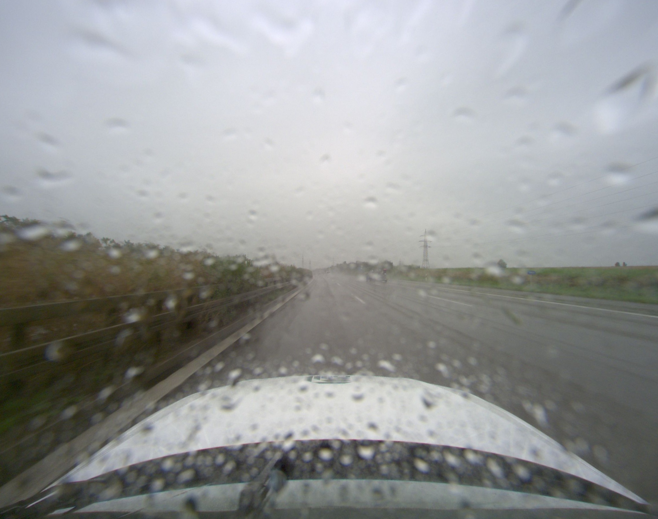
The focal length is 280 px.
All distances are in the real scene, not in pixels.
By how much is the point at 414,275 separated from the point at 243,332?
163 feet

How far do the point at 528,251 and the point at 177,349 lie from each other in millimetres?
22894

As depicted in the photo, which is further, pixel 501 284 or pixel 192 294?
pixel 501 284

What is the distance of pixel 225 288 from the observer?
27.9 ft

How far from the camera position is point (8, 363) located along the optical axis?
2.67 m

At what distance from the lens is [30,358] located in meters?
2.87

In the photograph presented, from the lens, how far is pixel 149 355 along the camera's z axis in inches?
192

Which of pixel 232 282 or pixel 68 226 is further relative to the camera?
pixel 232 282

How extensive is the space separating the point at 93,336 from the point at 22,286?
3.39 ft

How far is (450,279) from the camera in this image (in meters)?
37.1

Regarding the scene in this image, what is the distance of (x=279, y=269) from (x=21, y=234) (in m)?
19.1

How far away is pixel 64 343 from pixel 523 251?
24.3 m

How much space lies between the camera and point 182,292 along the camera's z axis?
19.8 ft

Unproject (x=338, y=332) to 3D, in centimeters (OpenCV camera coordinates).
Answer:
(21, 181, 689)

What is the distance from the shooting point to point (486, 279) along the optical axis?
2967 cm

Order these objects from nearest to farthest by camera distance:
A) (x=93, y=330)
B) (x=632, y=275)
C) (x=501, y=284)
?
(x=93, y=330), (x=632, y=275), (x=501, y=284)

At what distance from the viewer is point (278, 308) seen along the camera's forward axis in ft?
38.8

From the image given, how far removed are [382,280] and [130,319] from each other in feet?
110

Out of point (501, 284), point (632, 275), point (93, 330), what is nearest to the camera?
point (93, 330)

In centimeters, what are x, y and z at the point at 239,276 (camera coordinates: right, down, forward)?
(-298, 58, 919)

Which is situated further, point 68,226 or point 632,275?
point 632,275

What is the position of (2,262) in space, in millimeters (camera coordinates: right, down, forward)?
(-3698, 37, 3098)

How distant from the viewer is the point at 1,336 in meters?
3.55
